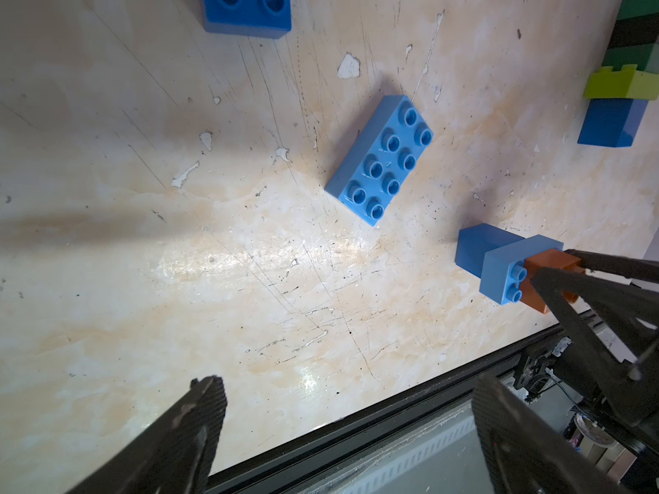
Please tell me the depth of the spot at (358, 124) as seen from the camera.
approx. 15.7cm
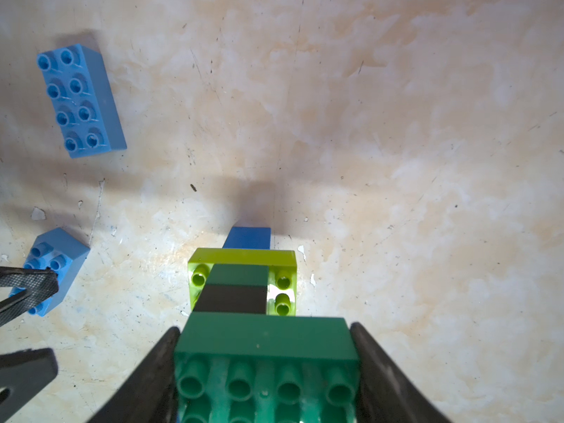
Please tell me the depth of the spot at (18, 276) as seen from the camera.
approx. 13.5cm
